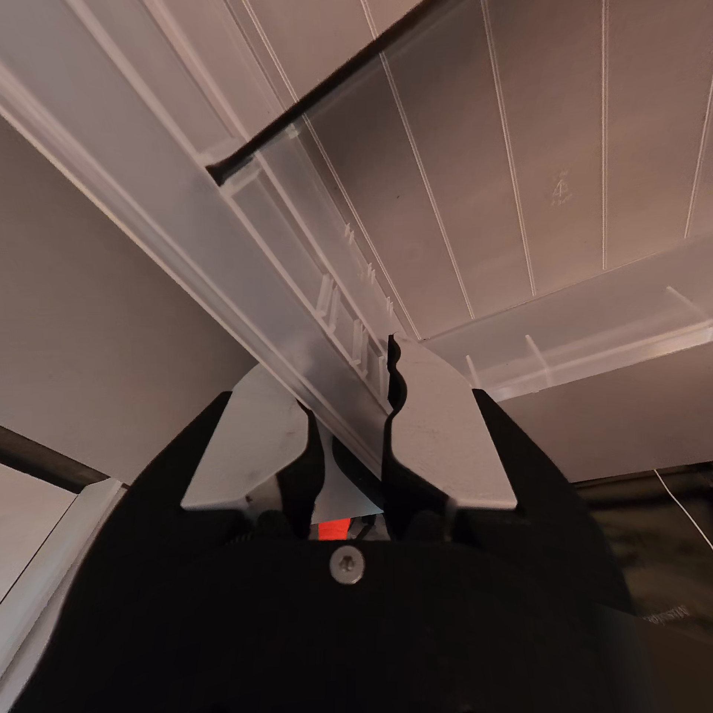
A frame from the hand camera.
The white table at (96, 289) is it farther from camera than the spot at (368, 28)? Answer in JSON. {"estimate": true}
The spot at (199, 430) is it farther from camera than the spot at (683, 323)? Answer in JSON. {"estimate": false}
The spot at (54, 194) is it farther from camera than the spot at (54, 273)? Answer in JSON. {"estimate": false}
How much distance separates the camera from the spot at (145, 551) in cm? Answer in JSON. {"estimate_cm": 5.5}
